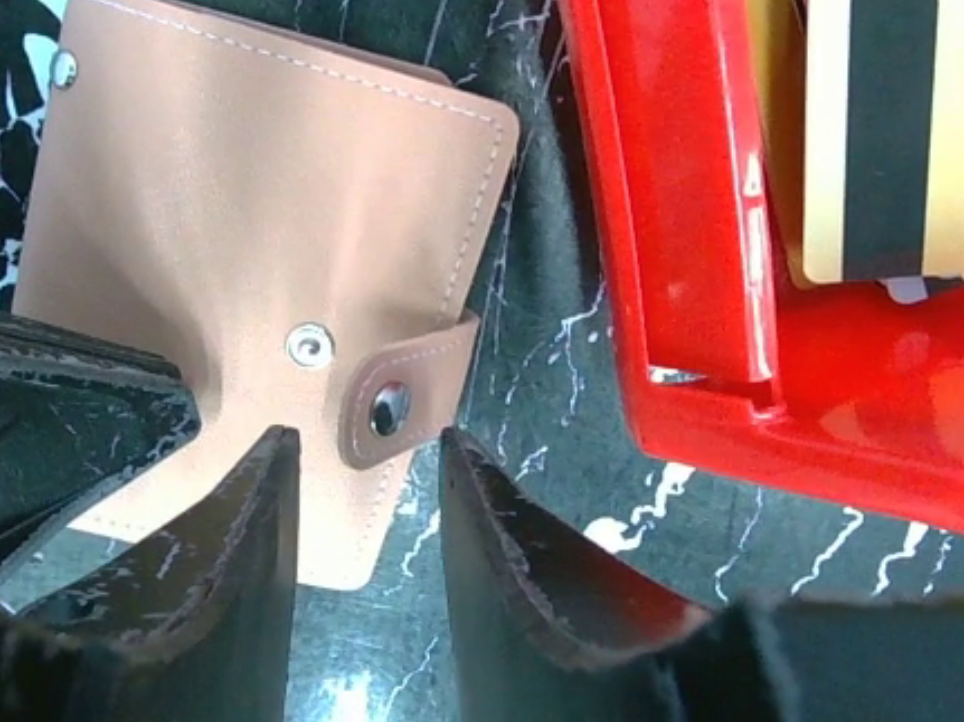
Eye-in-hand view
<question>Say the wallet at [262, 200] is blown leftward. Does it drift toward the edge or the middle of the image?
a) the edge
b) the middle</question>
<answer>a) the edge</answer>
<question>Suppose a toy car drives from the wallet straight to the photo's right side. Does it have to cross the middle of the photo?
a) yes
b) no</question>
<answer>a) yes</answer>
